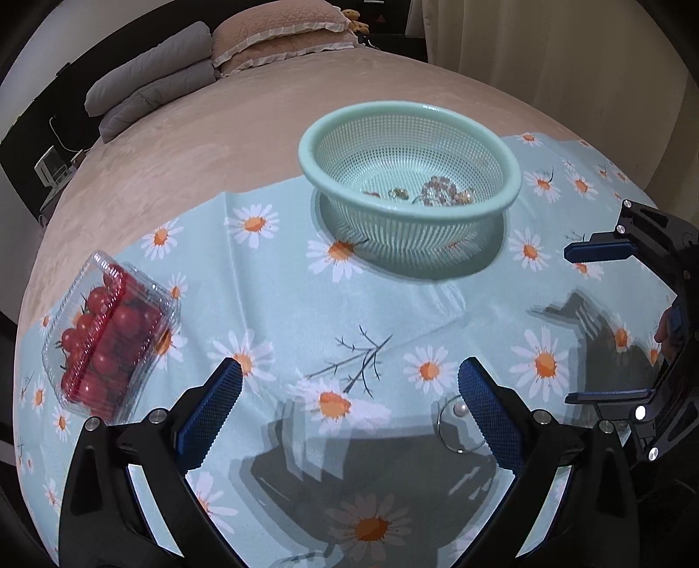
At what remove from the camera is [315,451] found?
0.15m

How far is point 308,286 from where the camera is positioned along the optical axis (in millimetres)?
224

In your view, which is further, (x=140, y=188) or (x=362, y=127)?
(x=140, y=188)

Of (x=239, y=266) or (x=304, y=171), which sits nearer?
(x=304, y=171)

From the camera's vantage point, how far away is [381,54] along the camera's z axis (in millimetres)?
787

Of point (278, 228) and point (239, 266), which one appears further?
point (278, 228)

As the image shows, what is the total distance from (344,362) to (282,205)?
0.18m

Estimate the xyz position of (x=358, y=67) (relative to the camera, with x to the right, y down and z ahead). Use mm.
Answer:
(28, -670, 631)

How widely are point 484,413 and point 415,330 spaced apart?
0.396 feet

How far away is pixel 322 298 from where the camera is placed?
0.716 ft

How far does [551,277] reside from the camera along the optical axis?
0.22 metres

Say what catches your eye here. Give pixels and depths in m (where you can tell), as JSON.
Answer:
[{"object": "small charm", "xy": [396, 192], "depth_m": 0.282}, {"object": "beige bed", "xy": [218, 130], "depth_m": 0.424}, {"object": "mint-green mesh basket", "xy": [410, 127]}, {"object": "daisy cloth", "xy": [279, 315], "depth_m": 0.210}]

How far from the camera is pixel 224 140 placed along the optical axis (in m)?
0.39

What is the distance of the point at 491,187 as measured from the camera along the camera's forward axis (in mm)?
239

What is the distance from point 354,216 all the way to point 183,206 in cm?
24.1

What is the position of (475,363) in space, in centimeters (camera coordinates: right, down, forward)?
(5.3, 3.3, 10.1)

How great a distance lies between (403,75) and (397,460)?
2.651ft

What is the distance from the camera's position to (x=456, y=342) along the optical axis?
0.20 metres
